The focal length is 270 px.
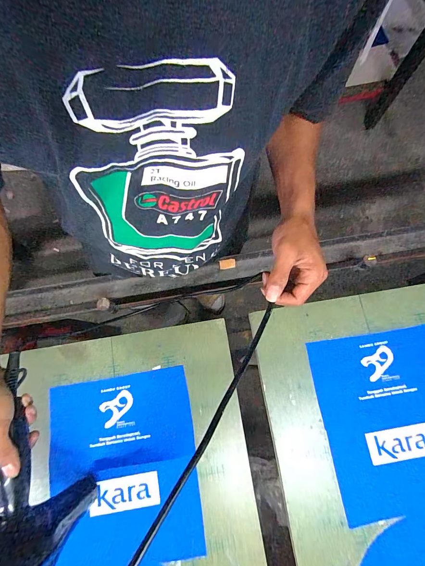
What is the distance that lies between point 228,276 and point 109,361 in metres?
0.28

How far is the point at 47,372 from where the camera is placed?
20.45 inches

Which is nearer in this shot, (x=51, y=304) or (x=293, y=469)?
(x=293, y=469)

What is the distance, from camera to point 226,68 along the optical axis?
186 millimetres

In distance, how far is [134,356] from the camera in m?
0.53

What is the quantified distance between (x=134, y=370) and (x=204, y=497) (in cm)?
25.1

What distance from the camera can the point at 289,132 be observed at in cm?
36.7

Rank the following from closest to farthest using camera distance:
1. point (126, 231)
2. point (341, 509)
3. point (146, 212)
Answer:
point (146, 212) → point (126, 231) → point (341, 509)

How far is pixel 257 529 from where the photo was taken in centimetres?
46.8

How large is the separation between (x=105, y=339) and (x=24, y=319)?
166 mm

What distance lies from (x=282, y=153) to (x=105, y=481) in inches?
23.82

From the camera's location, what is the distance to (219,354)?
0.52m

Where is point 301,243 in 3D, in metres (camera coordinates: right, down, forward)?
(0.101, -0.045, 0.313)

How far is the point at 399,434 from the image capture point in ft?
1.63

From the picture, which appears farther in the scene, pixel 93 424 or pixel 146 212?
pixel 93 424

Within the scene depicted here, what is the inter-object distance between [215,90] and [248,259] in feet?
1.24

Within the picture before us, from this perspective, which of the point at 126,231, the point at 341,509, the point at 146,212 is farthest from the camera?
the point at 341,509

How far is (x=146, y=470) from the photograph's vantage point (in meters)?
0.49

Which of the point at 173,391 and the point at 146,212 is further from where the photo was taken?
the point at 173,391

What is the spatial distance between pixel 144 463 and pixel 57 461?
6.09 inches

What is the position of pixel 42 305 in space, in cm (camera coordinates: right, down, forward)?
(-34.3, 4.6, 55.5)

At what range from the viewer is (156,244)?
14.01 inches

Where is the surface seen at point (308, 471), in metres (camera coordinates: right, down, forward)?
(0.171, 0.334, 0.488)
